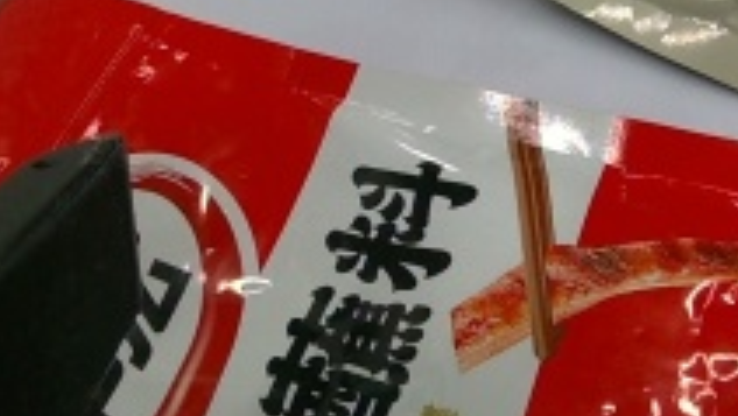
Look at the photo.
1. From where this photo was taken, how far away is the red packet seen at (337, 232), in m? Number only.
0.151
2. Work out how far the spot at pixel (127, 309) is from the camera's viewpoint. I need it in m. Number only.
0.096
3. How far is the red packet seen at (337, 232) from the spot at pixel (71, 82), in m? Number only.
0.076
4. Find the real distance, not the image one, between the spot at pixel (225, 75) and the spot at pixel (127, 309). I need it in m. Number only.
0.090
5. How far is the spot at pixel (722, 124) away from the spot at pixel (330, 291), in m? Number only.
0.088
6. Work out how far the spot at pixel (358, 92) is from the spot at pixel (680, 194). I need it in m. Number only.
0.070
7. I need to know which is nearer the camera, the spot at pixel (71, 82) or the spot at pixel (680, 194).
spot at pixel (680, 194)
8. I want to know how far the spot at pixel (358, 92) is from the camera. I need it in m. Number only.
0.167
